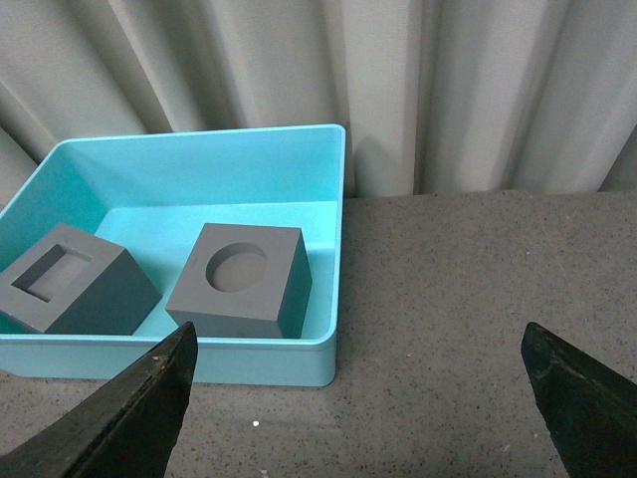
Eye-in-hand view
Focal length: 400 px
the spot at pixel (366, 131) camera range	41.8 centimeters.
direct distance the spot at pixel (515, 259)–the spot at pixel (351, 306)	17.0 centimeters.
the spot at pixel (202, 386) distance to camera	34.1 centimeters.
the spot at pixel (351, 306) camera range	37.7 centimeters.
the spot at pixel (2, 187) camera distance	45.7 centimeters.
